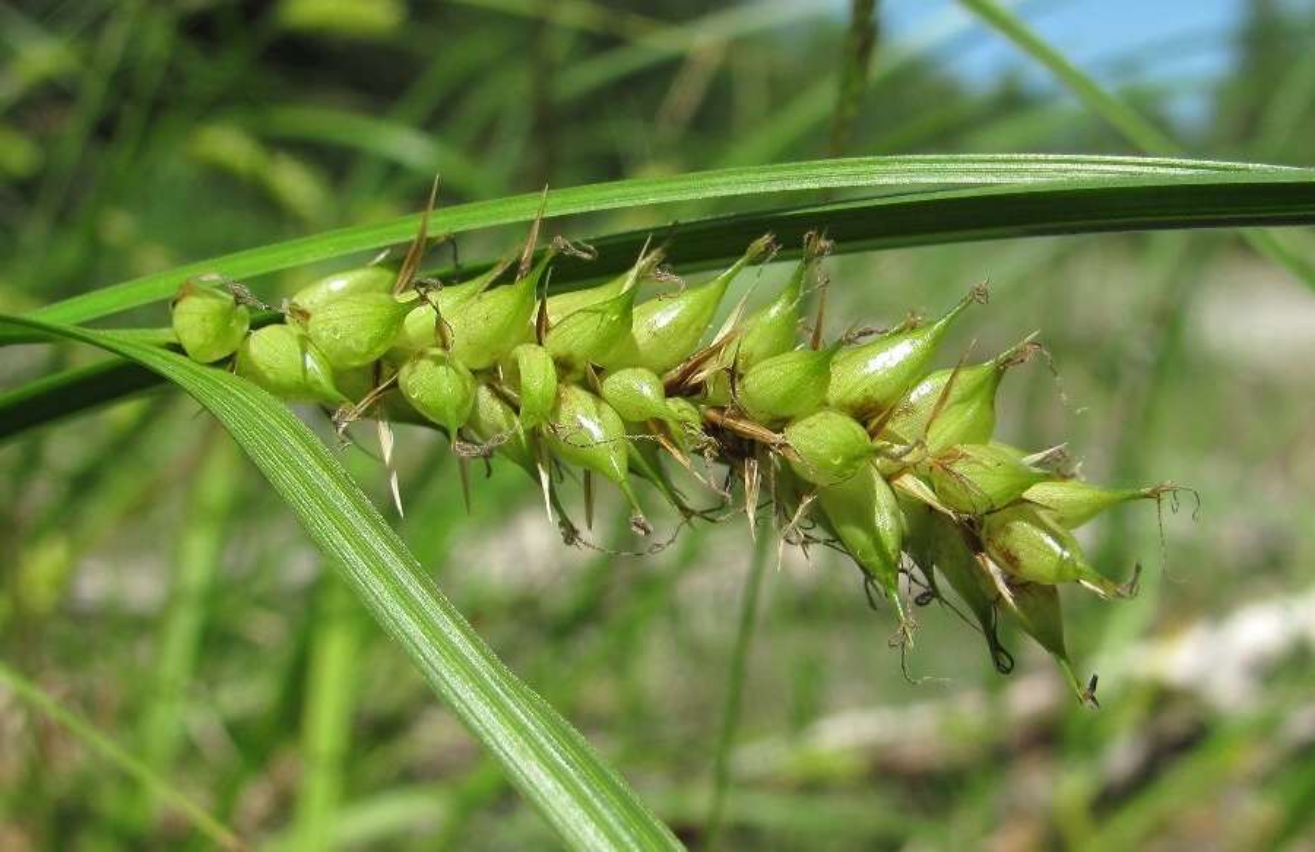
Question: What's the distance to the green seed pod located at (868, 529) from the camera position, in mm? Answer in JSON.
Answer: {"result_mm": 49}

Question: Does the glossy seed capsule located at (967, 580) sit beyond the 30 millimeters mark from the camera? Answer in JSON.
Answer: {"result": true}

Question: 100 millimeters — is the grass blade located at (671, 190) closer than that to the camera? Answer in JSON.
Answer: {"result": true}

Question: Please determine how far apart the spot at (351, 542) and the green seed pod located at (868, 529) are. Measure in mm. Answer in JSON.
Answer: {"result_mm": 16}

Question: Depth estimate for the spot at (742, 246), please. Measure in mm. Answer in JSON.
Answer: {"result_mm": 52}

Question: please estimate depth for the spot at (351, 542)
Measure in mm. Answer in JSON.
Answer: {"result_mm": 41}

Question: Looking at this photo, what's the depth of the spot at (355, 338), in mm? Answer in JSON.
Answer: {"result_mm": 47}

